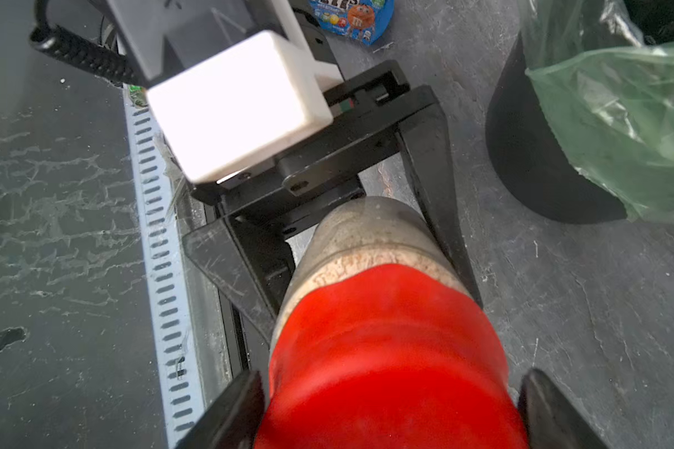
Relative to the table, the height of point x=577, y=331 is 0 mm.
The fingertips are 277 mm off the table.
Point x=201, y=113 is 310 mm above the table.
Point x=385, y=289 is 283 mm above the table.
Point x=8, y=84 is 0 mm above the table.
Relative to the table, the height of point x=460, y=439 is 293 mm.
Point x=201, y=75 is 312 mm above the table.
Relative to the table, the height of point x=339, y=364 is 299 mm.
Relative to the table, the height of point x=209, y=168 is 306 mm.
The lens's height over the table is 381 mm.
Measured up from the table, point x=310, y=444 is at 296 mm.
